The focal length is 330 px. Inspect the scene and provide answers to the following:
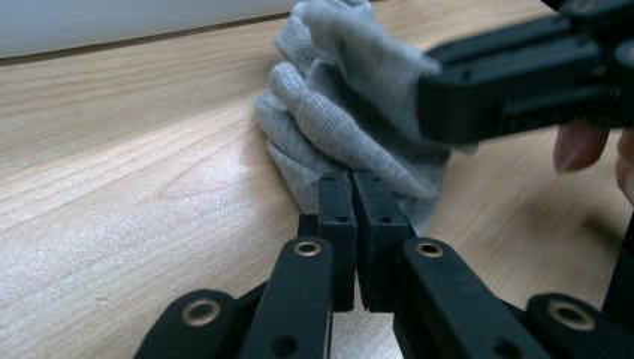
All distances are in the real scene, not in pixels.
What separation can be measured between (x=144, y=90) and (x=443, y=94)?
0.109m

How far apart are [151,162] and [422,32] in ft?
0.682

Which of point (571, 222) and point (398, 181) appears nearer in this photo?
point (398, 181)

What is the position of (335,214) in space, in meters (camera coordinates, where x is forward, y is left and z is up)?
(0.067, -0.004, -0.007)

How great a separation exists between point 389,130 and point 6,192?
0.113m

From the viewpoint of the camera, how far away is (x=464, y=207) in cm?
14.9

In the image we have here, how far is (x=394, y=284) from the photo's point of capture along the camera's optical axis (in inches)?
2.53

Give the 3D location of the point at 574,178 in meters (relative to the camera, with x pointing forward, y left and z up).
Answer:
(0.197, -0.158, 0.001)

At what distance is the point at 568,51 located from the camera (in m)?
0.078

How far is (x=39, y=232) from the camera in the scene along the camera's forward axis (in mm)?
88

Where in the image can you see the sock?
(335, 112)

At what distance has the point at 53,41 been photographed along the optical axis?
0.373 feet

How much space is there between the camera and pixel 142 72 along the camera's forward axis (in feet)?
0.425

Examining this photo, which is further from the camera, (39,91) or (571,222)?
(571,222)

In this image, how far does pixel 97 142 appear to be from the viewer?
0.353ft

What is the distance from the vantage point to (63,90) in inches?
4.48

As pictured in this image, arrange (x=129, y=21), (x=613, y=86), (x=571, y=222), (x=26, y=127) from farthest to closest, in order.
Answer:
(x=571, y=222) > (x=129, y=21) > (x=26, y=127) > (x=613, y=86)

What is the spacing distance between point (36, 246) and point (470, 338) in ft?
0.345
